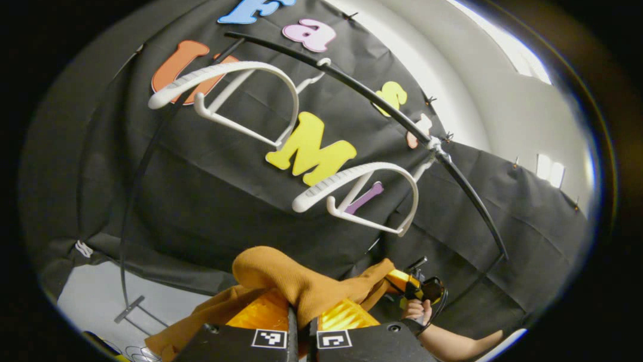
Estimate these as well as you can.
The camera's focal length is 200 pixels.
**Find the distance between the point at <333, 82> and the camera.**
about 69.1 centimetres

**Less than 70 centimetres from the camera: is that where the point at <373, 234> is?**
no

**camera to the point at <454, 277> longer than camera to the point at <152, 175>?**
yes

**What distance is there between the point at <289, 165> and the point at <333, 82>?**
about 43.4 centimetres

